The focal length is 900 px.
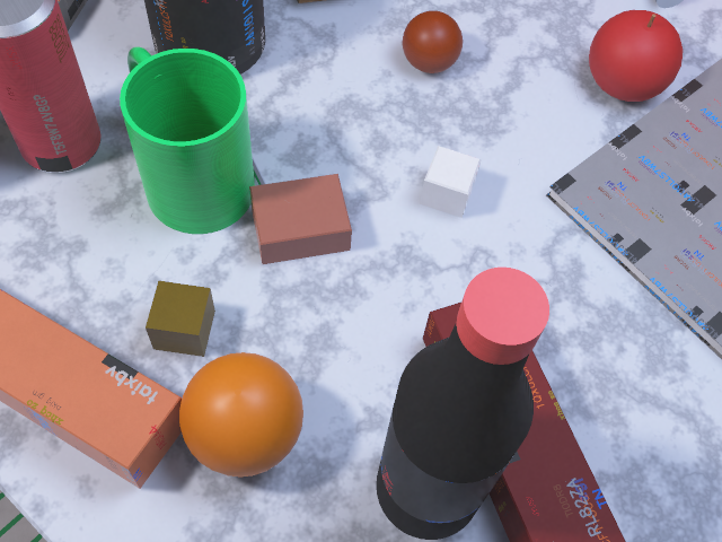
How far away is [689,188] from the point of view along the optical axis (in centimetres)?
60.8

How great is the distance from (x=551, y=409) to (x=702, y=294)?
0.481ft

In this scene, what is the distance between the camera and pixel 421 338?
55.7 cm

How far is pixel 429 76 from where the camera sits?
2.157ft

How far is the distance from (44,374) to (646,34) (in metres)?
0.441

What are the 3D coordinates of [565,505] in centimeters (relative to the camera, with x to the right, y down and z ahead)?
(10.8, 12.3, 47.1)

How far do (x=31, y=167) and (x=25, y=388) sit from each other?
0.586 feet

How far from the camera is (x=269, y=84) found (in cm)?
64.6

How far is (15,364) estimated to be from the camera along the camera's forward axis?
1.620 ft

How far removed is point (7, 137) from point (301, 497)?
1.039 ft

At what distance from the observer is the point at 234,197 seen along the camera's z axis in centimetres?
56.5

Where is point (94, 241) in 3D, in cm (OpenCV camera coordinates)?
(-17.0, -1.9, 57.8)

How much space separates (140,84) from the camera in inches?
21.03

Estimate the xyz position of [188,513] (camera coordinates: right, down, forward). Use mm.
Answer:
(-95, 133, 499)

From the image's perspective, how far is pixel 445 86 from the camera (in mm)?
654

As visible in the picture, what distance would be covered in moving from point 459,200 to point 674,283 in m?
0.147

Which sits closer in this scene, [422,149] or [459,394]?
[459,394]

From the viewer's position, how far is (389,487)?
1.511 feet

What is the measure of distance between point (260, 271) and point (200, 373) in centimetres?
10.8
